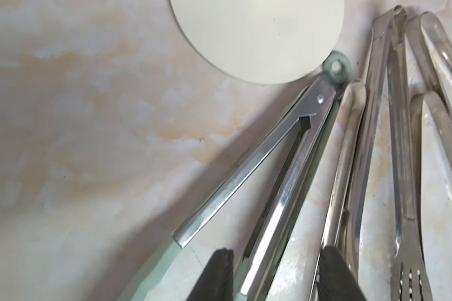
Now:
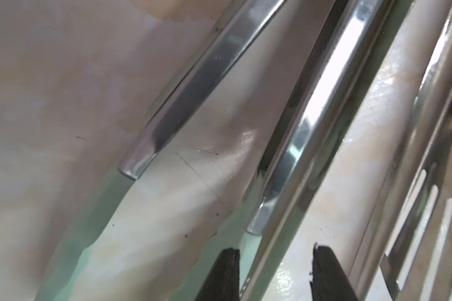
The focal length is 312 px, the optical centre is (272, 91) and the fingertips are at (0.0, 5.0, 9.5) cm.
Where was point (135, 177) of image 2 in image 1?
[182, 247]
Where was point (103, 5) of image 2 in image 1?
[172, 153]
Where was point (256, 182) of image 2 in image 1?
[243, 262]
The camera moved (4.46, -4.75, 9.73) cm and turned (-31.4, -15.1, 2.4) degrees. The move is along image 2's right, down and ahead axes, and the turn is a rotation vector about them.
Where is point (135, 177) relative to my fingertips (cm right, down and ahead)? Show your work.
In image 1: (182, 247)
Lens distortion: small
With the camera's turn undone = (182, 247) rotated by (31.4, 15.1, -2.4) degrees = (275, 63)
Disparity in x = 275 − 135 = 140 px
Pixels from centre = 275 − 272 = 3 px
Depth = (focal length × move right − pixels from centre × move ahead) ÷ disparity = (312 × 4.46 − 3 × 9.73) ÷ 140 = (1391.52 − 29.19) ÷ 140 = 1362.33 ÷ 140 = 9.7 cm
Right of the camera ≈ -4.3 cm
Down from the camera ≈ 2.5 cm
Offset = (right, down, depth) − fingertips = (-4.3, 2.5, 9.7) − (0.0, 5.0, 9.5) = (-4.3, -2.5, 0.2) cm
Is that point where the fingertips would close? no
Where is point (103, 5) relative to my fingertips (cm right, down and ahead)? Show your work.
In image 1: (172, 153)
Lens distortion: small
With the camera's turn undone = (172, 153) rotated by (31.4, 15.1, -2.4) degrees = (256, -21)
Disparity in x = 256 − 103 = 153 px
Pixels from centre = 256 − 272 = -16 px
Depth = (focal length × move right − pixels from centre × move ahead) ÷ disparity = (312 × 4.46 − (-16) × 9.73) ÷ 153 = (1391.52 − (-155.68)) ÷ 153 = 1547.2 ÷ 153 = 10.1 cm
Right of the camera ≈ -5.5 cm
Down from the camera ≈ -2.6 cm
Offset = (right, down, depth) − fingertips = (-5.5, -2.6, 10.1) − (0.0, 5.0, 9.5) = (-5.5, -7.6, 0.6) cm
Is that point where the fingertips would close? no
